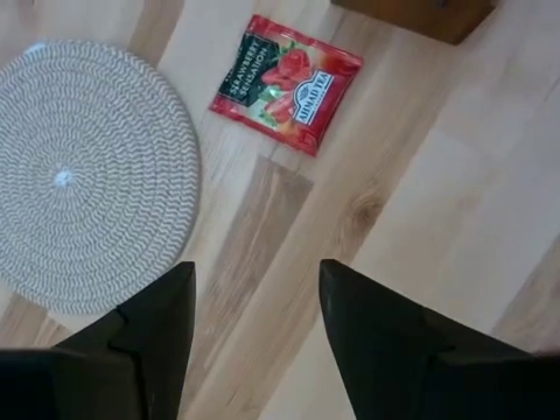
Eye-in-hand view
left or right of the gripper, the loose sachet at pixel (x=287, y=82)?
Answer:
right
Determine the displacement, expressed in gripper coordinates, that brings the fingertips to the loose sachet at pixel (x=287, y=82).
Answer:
right 0.028 m, up 0.052 m, forward 0.150 m
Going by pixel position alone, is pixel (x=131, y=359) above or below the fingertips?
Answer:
below
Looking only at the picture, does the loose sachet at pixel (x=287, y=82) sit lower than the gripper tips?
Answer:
no
